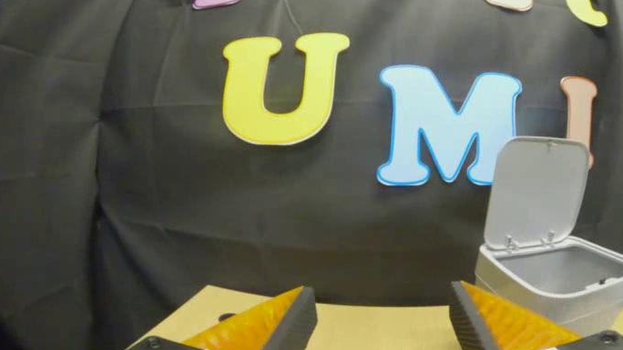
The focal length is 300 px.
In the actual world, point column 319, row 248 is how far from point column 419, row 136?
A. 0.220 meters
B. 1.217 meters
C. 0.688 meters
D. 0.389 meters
D. 0.389 meters
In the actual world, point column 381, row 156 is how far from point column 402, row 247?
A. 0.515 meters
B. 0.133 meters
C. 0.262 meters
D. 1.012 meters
C. 0.262 meters
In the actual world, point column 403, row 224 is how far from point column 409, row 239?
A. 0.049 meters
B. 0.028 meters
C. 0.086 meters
A. 0.049 meters
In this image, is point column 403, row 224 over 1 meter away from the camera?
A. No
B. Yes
A. No
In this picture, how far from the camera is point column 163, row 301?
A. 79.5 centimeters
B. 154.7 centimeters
A. 79.5 centimeters
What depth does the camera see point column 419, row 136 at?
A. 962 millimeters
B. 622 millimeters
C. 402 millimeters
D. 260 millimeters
B. 622 millimeters
